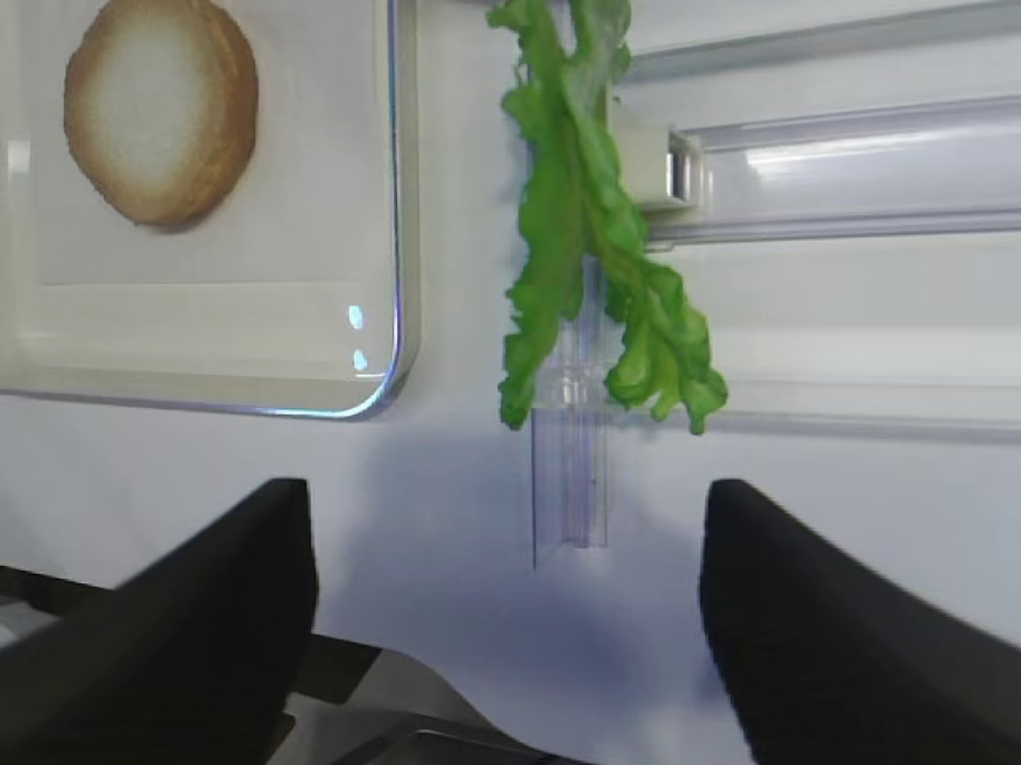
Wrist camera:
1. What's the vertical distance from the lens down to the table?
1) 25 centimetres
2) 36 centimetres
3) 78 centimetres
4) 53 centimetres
1
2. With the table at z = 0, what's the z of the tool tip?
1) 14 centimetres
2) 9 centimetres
1
